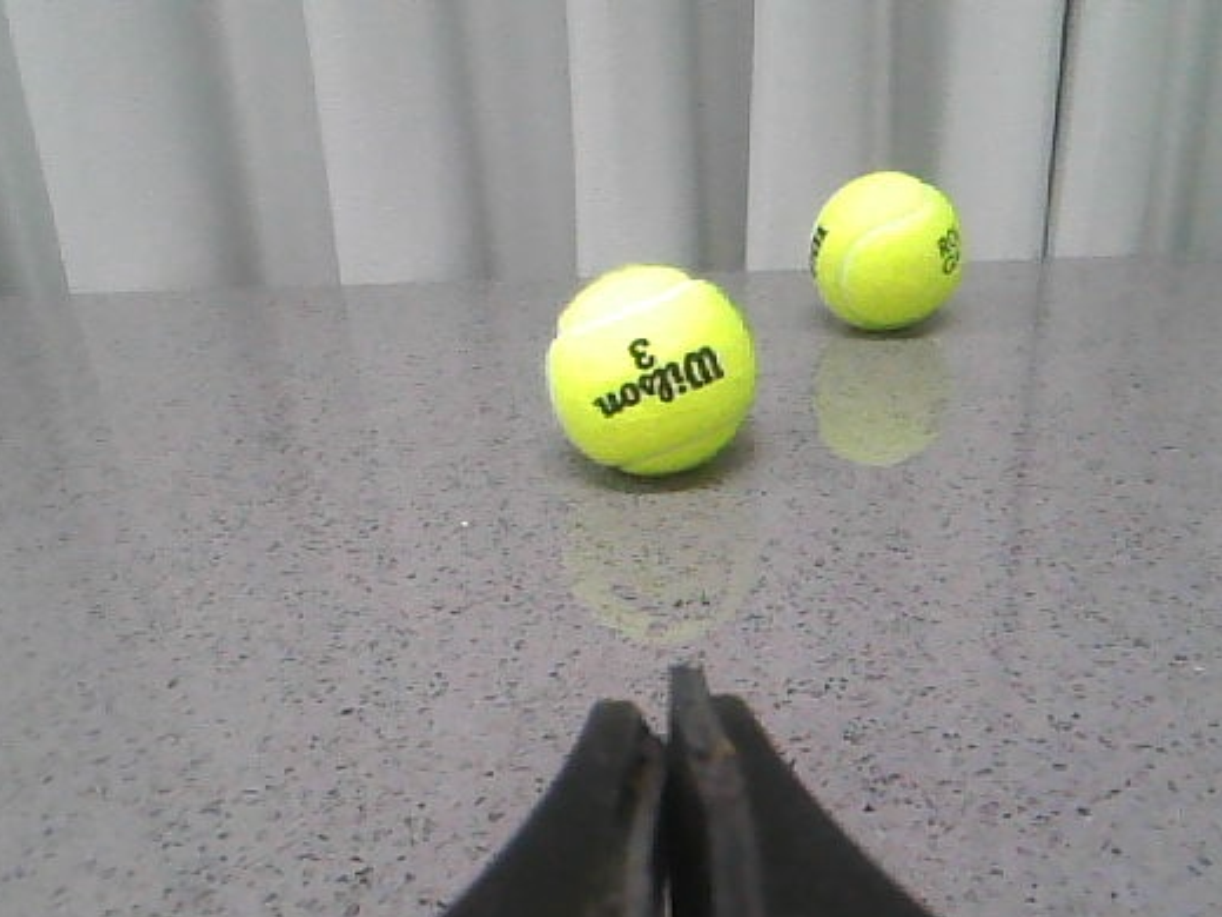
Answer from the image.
what depth is the ball @ column 652, row 351 at
Give it in millimeters. Number only.
=> 360
Ignore everything else; how wide is the ball @ column 652, row 351? Give it in millimeters. Number only.
=> 69
